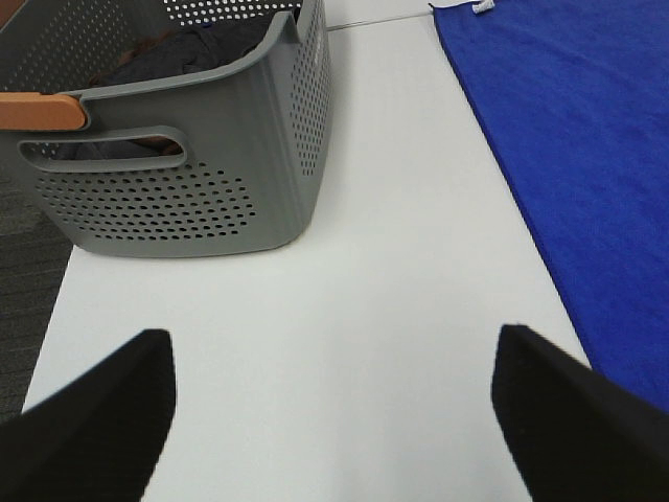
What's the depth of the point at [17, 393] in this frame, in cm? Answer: 122.9 cm, roughly.
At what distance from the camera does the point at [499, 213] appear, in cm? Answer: Depth: 46.3 cm.
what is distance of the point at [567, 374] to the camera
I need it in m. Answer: 0.093 m.
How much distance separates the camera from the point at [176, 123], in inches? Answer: I'd say 13.4 in.
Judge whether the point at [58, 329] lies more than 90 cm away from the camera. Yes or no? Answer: no
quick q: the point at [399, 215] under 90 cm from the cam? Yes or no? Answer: yes
